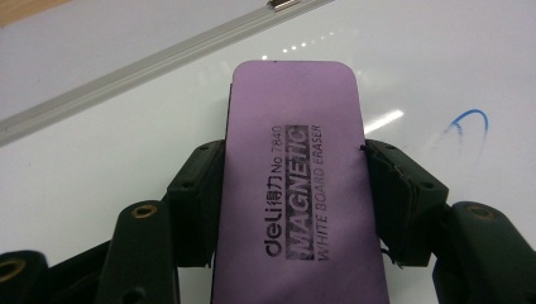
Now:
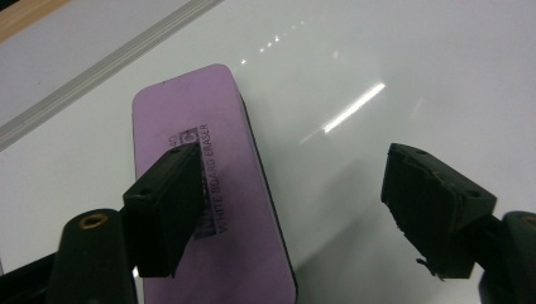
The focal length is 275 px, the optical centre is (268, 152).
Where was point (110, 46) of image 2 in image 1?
[124, 54]
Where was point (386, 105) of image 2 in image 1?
hidden
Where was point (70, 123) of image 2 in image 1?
[57, 141]
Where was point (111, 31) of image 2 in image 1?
[129, 36]
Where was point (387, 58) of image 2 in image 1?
[439, 149]
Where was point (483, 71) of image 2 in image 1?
out of view
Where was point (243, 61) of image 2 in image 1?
hidden
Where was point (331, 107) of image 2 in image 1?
hidden
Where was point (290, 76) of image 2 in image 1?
hidden
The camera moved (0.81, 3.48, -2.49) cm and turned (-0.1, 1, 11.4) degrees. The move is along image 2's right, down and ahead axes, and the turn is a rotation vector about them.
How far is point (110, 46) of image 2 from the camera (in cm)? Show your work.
Same point in image 1: (124, 54)
Lens distortion: small
Corrected for the turn = (124, 54) rotated by (0.1, -1, -11.4) degrees = (101, 84)
Shift in y = 84 - 46 = 38 px
Pixels from centre = 84 - 152 = -68 px
Depth = (focal length × move down - pixels from centre × move ahead) / shift = (275 × 3.48 - (-68) × (-2.49)) / 38 = (957 - 169.32) / 38 = 787.68 / 38 = 20.7 cm
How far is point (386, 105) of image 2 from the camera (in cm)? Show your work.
Same point in image 1: hidden, so can't triangulate
Depth ≈ 13.9 cm
